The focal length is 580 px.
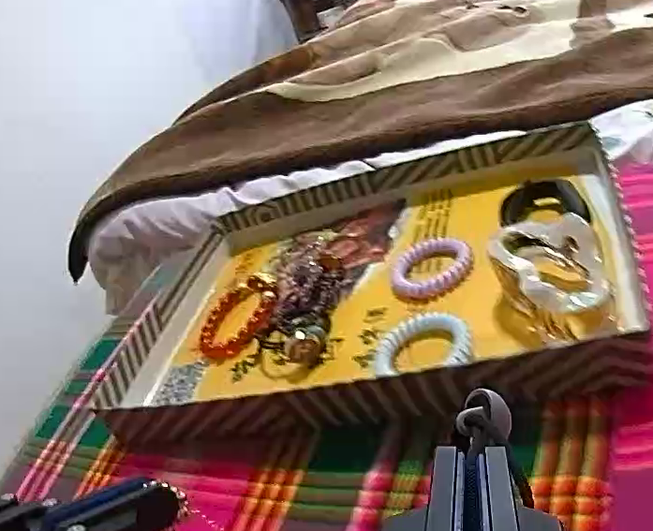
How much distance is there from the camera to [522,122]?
62.7 centimetres

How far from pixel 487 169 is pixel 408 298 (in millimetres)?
139

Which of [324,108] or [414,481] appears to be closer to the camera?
[414,481]

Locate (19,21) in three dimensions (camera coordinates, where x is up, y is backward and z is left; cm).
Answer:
(71.0, -140.4, 93.3)

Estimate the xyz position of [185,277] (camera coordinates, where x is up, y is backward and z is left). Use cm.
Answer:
(-0.8, -45.8, 11.5)

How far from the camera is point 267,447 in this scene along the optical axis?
29.7 centimetres

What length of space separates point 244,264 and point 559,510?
0.349m

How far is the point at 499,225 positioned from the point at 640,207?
94 mm

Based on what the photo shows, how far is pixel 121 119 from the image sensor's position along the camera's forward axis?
1746 mm

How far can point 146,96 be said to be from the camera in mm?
1840

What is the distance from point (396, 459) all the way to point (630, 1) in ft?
3.773

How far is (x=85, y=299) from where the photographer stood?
1580mm

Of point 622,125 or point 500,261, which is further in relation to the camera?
point 622,125

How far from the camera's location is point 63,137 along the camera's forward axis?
5.105 ft

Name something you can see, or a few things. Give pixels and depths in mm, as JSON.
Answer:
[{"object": "striped cardboard tray", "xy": [393, 400], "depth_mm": 257}]

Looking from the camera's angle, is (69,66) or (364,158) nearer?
(364,158)

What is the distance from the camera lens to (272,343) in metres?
0.361

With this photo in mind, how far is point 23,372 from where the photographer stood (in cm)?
137.5
